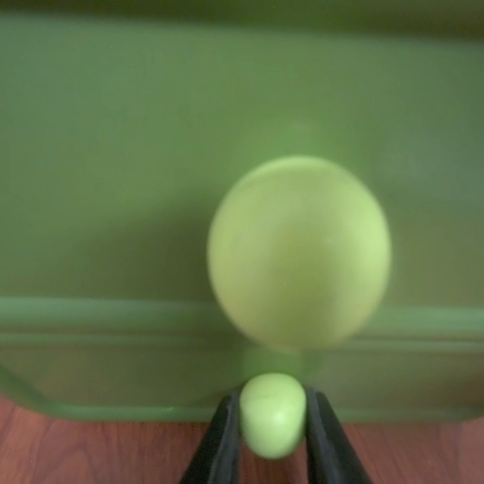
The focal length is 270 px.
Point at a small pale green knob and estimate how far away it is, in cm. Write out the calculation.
Location: (274, 394)
Opposite edges: (240, 416), (305, 416)
Size in pixels = 305 - 240 = 65 px
Actual size ~ 2.0 cm
Depth = focal length * actual size / size in pixels = 270 * 2.0 / 65 = 8.3 cm
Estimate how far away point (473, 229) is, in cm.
5.7
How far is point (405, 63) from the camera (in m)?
0.041
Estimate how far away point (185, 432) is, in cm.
11.7
